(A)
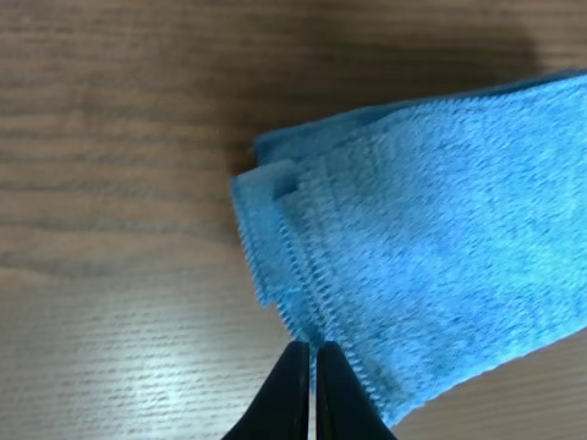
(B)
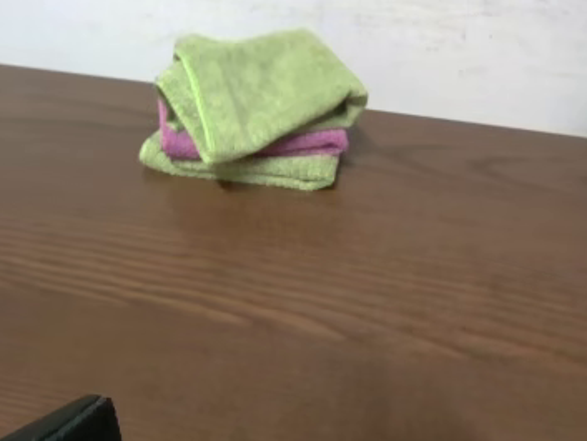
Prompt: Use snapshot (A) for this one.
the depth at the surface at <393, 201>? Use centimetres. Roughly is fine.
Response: 14cm

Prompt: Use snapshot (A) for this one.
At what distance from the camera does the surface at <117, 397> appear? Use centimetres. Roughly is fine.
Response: 18cm

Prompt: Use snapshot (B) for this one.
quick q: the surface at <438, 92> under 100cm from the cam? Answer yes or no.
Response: yes

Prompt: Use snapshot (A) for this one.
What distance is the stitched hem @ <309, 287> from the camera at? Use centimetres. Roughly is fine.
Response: 15cm

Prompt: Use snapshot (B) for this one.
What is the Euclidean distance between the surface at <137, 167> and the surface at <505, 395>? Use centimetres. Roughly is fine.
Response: 37cm

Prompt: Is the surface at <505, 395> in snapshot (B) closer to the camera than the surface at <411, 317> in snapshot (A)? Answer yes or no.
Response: no

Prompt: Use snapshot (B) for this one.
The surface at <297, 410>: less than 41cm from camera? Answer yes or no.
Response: yes

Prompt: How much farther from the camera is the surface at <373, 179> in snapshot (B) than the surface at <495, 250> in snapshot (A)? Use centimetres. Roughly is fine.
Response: 34cm

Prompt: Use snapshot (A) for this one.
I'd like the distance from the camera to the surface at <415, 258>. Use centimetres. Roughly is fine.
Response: 15cm

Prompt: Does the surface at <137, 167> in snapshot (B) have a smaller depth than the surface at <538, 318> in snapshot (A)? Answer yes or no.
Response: no

